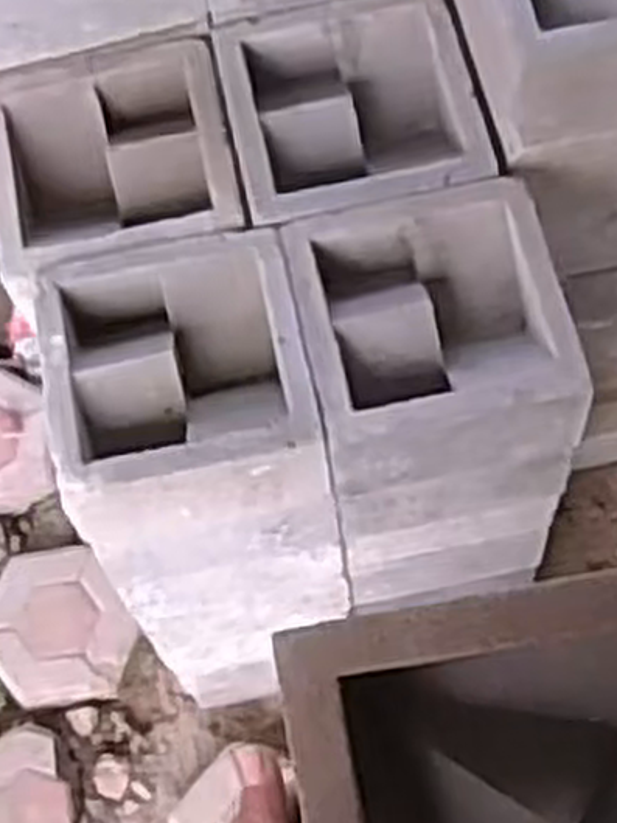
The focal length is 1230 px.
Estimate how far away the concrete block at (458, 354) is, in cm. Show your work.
Edges: (410, 196), (472, 470)
Real size ≈ 22.3 cm
Size in pixels = √((472 - 410)² + (470 - 196)²) = 281 px
Distance = focal length · real size / size in pixels = 1230 · 22.3 / 281 = 97.6 cm
